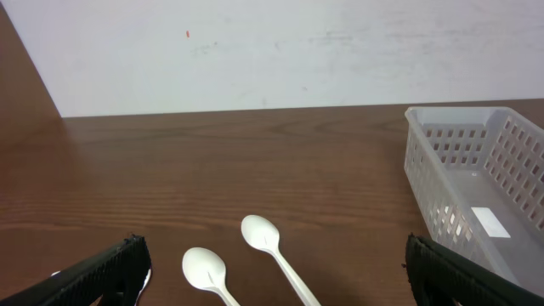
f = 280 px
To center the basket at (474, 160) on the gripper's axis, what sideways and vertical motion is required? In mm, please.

269 millimeters to the right, 98 millimeters down

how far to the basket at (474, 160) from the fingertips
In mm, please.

around 384 millimeters

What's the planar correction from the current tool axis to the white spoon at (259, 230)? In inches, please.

0.6 inches to the left, 5.6 inches down

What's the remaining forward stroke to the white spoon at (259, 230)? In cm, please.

around 17.0 centimeters

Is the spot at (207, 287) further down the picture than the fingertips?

yes

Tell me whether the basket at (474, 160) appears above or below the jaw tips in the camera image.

above

